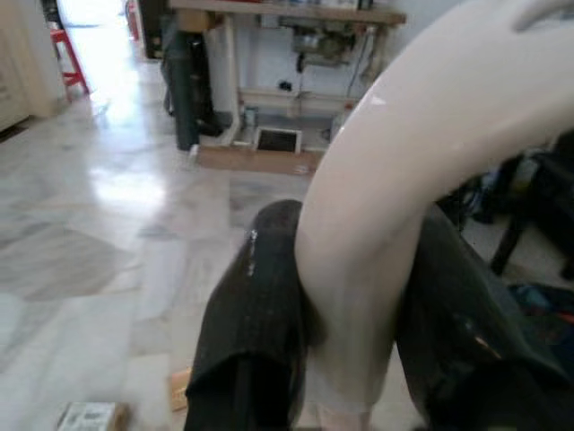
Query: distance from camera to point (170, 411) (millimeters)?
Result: 825 mm or so.
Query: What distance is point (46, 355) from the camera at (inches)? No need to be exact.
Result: About 36 in.
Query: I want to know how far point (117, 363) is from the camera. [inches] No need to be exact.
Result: The camera is 36 in from point (117, 363).
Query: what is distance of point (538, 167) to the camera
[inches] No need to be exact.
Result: Its depth is about 41 in.
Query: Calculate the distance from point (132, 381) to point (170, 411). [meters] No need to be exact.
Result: I get 0.13 m.
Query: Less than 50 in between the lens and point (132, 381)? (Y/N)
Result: Y
